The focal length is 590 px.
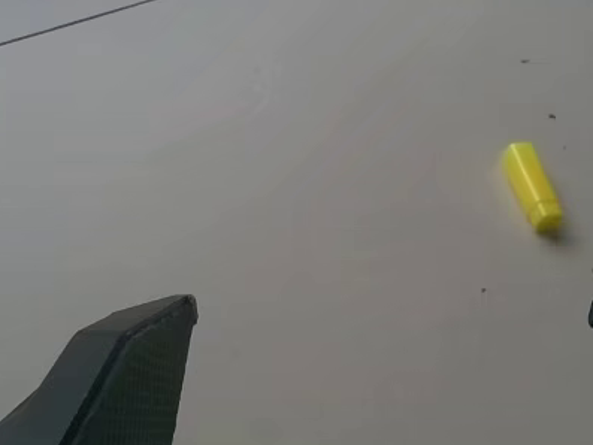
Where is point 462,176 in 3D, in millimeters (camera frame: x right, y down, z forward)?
(62, -17, 219)

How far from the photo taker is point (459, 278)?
0.191 meters

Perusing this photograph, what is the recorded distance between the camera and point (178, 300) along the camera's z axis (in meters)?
0.096

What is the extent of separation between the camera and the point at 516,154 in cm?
21.6

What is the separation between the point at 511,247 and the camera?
20.1 centimetres

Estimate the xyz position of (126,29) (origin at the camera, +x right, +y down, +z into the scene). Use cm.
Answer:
(-7.0, -8.0, 25.6)

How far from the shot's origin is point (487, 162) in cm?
22.5

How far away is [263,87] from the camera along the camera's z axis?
0.792ft

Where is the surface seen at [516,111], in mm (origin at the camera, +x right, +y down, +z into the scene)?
(91, -46, 241)

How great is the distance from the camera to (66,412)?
63 millimetres

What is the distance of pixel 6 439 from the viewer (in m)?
0.061

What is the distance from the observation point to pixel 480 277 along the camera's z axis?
192mm
